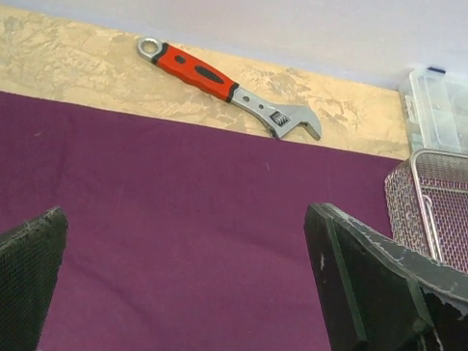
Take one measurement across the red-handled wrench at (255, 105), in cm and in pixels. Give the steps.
Physical size ≈ 24.7 cm
Endpoints: (139, 53), (320, 135)
Size in pixels = √((320 - 139)² + (135 - 53)²) = 199 px
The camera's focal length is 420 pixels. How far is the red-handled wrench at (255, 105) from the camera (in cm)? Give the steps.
Distance from the camera = focal length × physical size / size in pixels = 420 × 24.7 / 199 = 52.1 cm
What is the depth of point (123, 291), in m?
0.388
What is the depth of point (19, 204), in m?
0.397
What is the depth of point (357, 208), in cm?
49.5
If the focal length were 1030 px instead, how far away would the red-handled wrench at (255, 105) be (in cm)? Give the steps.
Distance from the camera = focal length × physical size / size in pixels = 1030 × 24.7 / 199 = 127.8 cm
